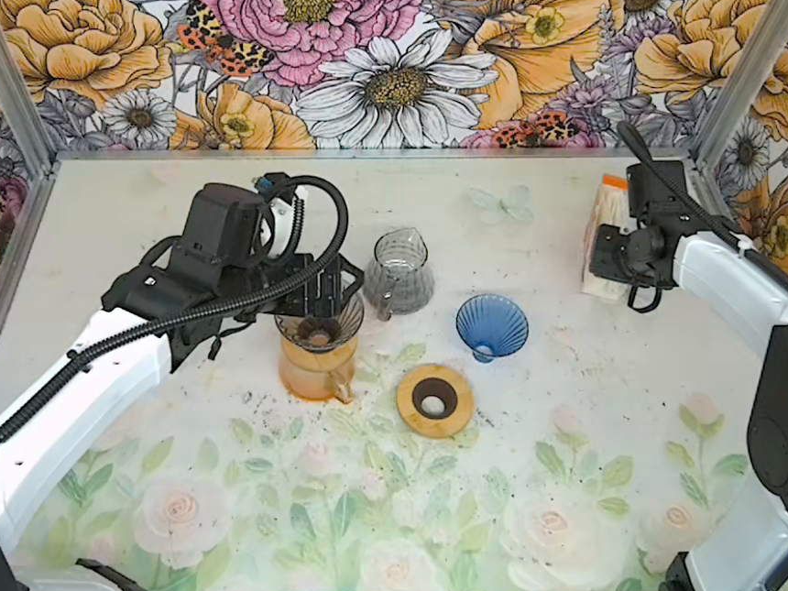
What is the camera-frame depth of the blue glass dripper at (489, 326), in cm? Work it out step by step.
Physical span ≈ 10.6 cm
Edges: (462, 298), (516, 353)
Apparent span = √((516 − 462)² + (353 − 298)²) = 77 px
Focal length ≈ 700 px
Depth = focal length × physical span ÷ apparent span = 700 × 10.6 ÷ 77 = 96.4 cm
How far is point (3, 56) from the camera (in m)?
1.09
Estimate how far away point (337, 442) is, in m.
0.91
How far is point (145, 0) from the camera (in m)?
1.05
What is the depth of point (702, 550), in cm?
65.6
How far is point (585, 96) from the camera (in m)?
1.19
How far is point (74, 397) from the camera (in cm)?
48.8
